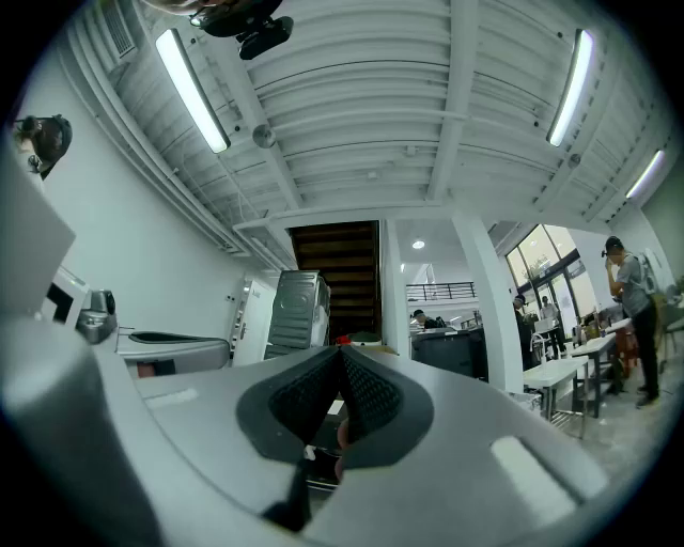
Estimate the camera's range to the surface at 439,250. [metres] 6.18
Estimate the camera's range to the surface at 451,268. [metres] 6.47
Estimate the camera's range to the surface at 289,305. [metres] 1.63
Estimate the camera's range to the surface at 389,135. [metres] 1.22
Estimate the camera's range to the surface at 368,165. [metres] 1.52
